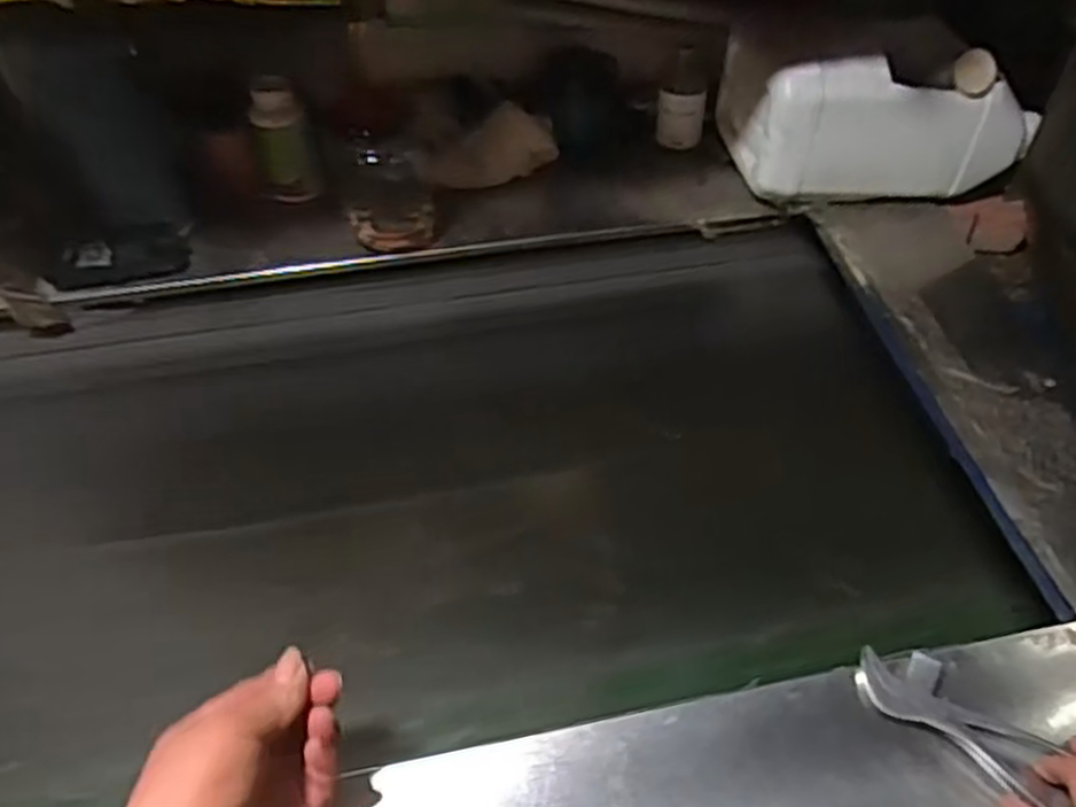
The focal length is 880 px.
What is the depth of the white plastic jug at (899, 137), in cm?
84.8
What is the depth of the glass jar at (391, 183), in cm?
78.2
